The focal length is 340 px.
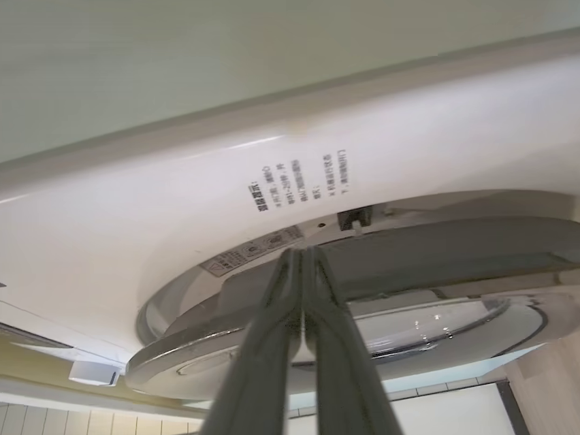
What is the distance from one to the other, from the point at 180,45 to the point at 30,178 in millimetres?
72

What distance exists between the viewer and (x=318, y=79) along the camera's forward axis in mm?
108

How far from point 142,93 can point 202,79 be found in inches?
0.78

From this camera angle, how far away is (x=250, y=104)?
0.111m

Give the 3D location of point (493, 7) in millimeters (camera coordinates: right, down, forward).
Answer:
(59, -61, 91)

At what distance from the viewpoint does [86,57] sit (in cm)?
9.5

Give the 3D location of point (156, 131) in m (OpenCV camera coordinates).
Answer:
(-0.045, -0.029, 0.114)

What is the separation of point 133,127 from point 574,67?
0.147 meters

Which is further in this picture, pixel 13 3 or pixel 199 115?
pixel 199 115

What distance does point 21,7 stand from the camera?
0.084m

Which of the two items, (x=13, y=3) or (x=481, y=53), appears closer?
(x=13, y=3)

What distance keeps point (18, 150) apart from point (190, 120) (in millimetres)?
64

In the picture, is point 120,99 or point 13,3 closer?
point 13,3

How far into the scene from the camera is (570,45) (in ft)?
0.322

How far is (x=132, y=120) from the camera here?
114 millimetres

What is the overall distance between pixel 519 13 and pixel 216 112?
9.8cm

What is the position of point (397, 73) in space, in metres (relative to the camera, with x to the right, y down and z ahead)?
(0.034, -0.046, 0.105)

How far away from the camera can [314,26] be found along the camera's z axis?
0.307 feet

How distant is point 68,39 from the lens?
0.296 ft

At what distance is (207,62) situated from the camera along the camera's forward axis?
0.101 meters
